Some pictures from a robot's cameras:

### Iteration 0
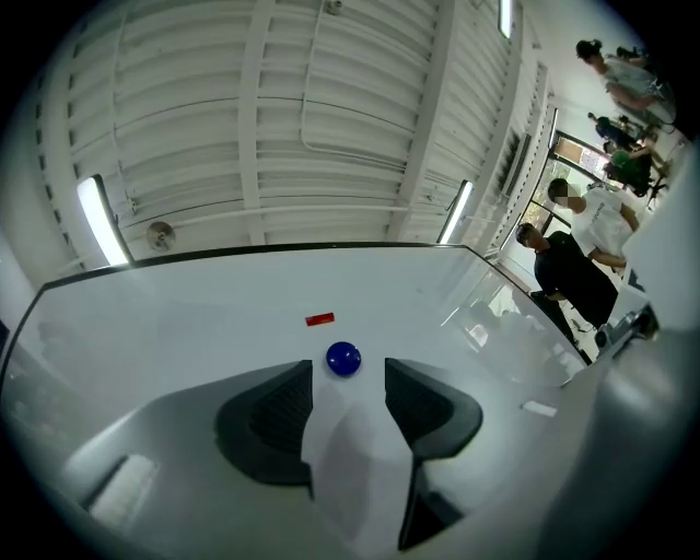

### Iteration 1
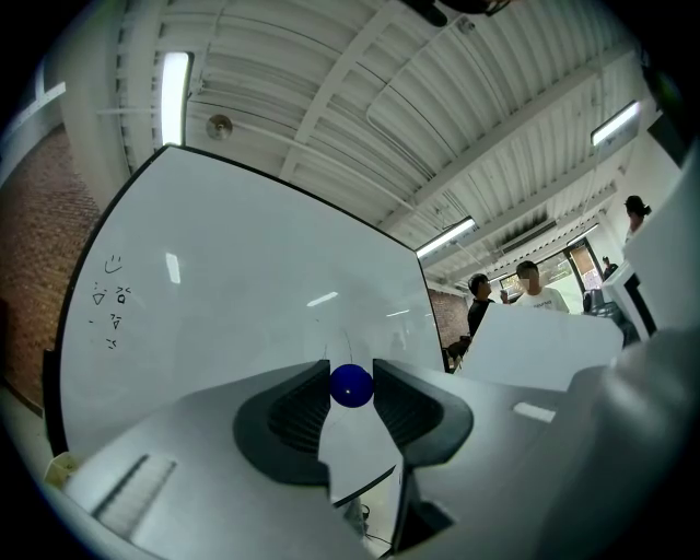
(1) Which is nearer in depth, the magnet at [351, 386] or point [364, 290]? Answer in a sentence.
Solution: The magnet at [351, 386] and point [364, 290] differ in depth, and the closer of them is the magnet at [351, 386].
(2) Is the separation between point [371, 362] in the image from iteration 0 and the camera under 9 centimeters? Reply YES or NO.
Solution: NO
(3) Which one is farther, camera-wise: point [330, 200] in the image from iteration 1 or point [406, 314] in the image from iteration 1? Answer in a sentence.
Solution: Of the two, point [330, 200] in the image from iteration 1 and point [406, 314] in the image from iteration 1, the farther is point [330, 200] in the image from iteration 1.
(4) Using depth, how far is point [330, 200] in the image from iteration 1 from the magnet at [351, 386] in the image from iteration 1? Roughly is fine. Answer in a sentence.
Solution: Going straight from point [330, 200] in the image from iteration 1 to the magnet at [351, 386] in the image from iteration 1 covers 212 centimeters.
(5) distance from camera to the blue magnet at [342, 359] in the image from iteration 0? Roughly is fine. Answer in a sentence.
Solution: The depth at the blue magnet at [342, 359] in the image from iteration 0 is 12 centimeters.
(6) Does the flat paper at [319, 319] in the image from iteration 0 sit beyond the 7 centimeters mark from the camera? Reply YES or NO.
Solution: YES
